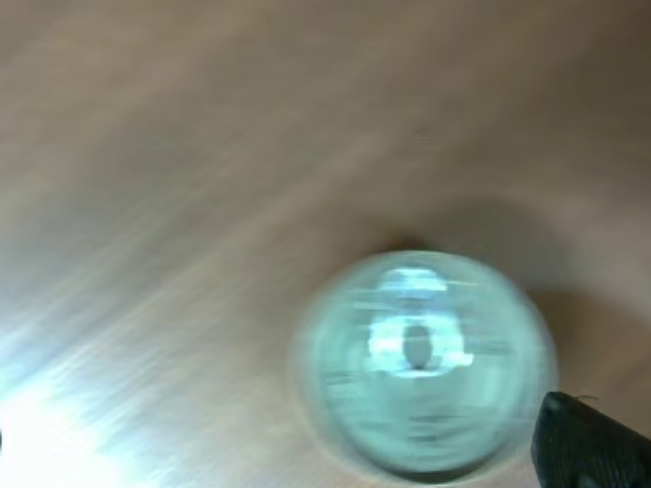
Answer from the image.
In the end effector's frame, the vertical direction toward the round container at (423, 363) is down.
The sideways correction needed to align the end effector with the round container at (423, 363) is 2.3 in right.
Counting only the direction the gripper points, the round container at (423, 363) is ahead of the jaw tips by 3.7 in.
